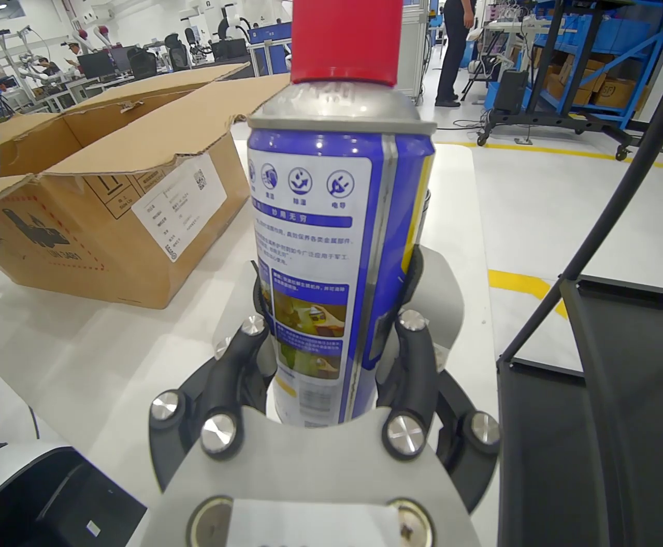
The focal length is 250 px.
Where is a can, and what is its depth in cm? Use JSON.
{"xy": [342, 156], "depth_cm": 6.3}
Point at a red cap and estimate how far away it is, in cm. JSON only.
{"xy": [339, 39], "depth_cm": 6.4}
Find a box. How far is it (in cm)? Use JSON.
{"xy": [118, 221], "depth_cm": 20.8}
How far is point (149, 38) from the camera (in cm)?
404.4
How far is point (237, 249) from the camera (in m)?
0.322
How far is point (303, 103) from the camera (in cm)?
6.7
